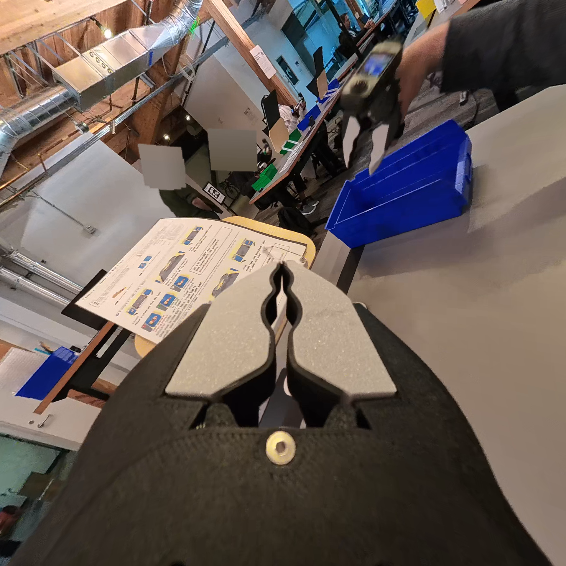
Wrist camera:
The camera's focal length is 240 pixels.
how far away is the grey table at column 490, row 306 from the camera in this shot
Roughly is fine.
34cm
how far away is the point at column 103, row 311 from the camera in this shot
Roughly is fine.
47cm
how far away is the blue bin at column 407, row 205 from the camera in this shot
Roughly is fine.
48cm
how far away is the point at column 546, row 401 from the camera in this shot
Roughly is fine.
25cm
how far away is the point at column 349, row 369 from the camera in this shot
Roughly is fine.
7cm
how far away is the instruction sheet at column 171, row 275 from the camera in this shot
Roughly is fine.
47cm
